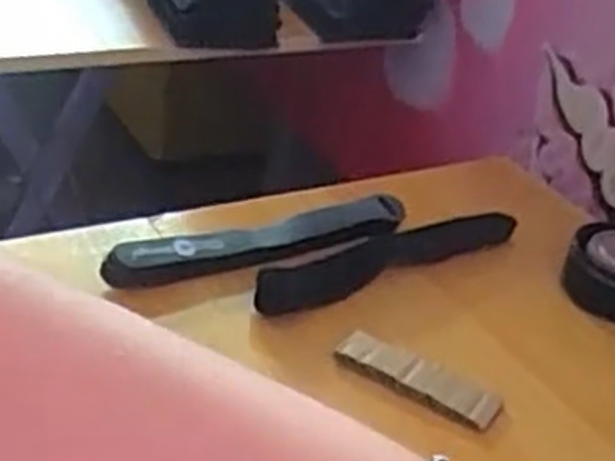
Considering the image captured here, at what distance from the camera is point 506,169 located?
78.1 cm

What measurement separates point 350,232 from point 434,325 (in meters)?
0.079

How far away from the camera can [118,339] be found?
0.231 meters

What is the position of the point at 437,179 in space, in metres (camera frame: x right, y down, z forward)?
(0.095, -0.037, 0.726)

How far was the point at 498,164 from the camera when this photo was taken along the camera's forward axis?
78.8cm

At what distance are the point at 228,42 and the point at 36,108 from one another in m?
0.215

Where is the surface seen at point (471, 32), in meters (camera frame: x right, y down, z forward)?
(0.149, -0.180, 0.906)

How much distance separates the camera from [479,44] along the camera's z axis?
91.5 cm

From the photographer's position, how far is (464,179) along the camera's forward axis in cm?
73.7

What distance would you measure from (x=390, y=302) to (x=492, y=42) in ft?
1.329

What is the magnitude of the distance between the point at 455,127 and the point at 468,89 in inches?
1.77

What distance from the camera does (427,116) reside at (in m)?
0.971

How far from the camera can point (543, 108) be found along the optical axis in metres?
0.830

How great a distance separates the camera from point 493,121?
3.176ft

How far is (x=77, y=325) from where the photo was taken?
0.749 feet

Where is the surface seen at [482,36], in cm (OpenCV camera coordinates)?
(15.9, -17.6, 90.5)
